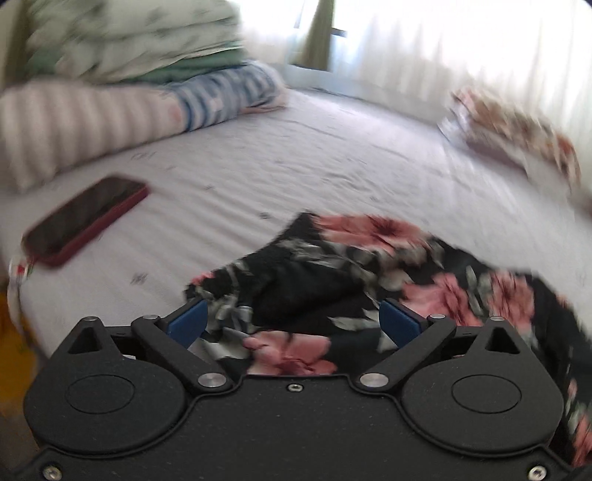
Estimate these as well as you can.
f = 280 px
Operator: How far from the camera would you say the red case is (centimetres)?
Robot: approx. 22.9 cm
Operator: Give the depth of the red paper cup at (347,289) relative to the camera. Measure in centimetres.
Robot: red paper cup not found
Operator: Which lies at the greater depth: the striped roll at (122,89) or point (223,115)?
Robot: point (223,115)
